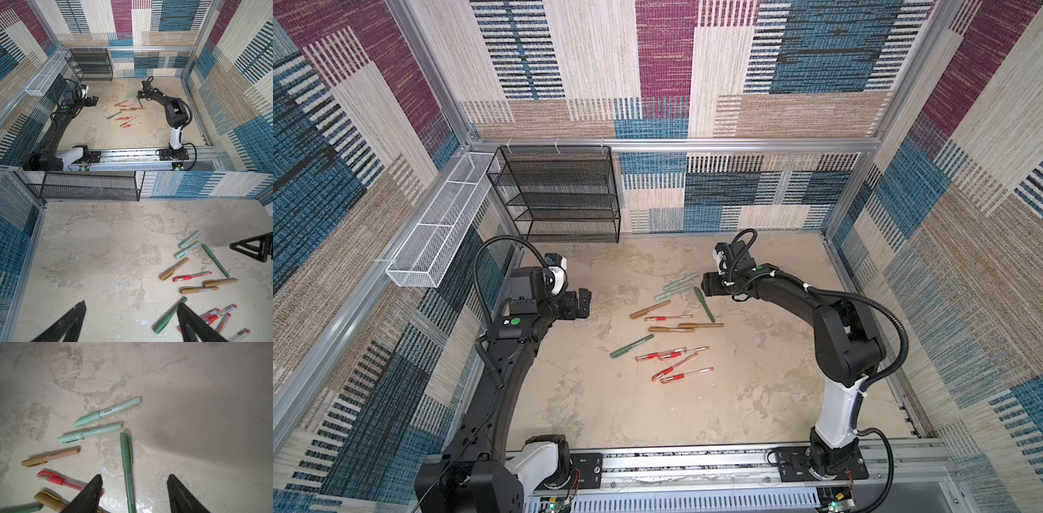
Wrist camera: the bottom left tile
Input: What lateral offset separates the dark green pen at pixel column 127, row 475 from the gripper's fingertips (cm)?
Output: 1.2 cm left
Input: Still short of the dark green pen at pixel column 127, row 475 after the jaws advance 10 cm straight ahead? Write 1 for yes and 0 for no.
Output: 0
